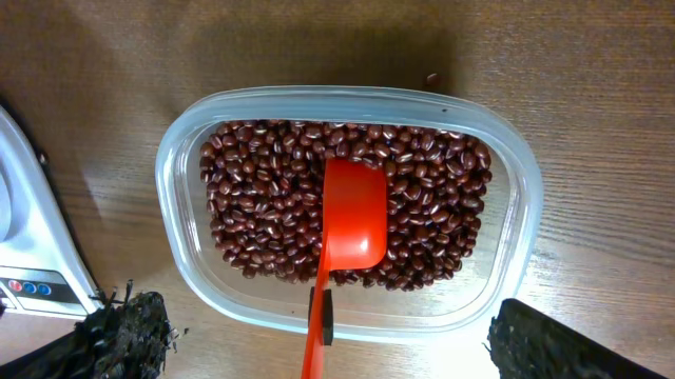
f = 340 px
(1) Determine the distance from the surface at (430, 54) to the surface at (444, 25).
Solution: Close to 1.5 centimeters.
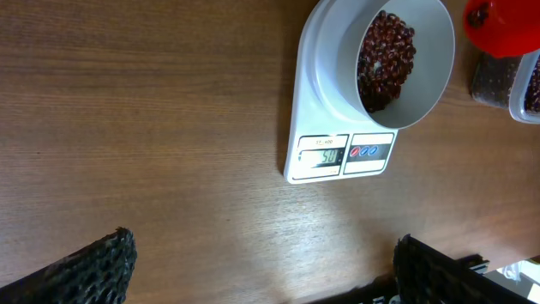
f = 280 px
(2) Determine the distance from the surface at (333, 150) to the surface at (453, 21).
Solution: Close to 24.9 centimeters.
